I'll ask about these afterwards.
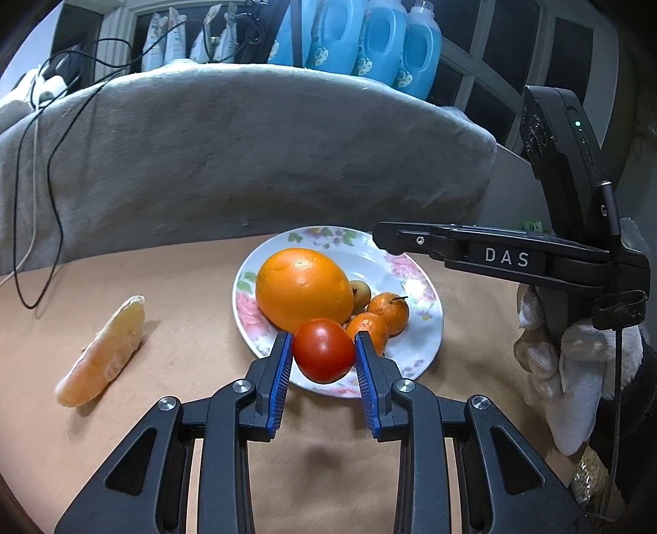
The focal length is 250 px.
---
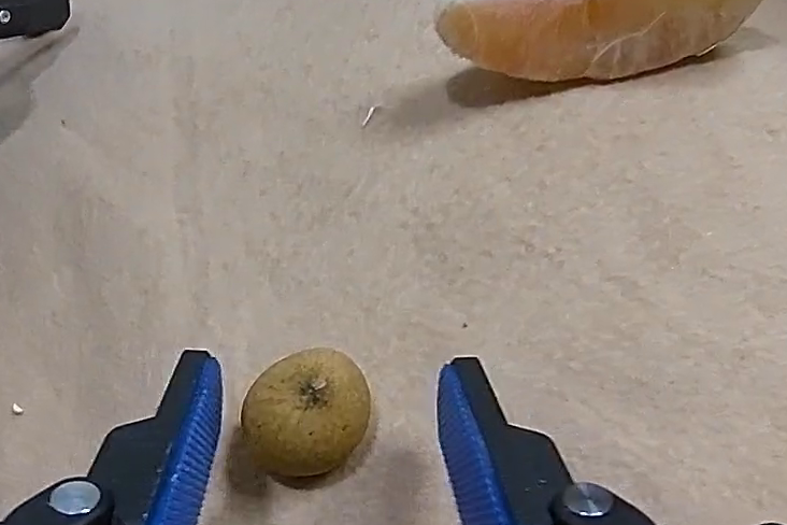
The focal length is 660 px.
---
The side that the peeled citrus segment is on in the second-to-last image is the left.
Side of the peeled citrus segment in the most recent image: right.
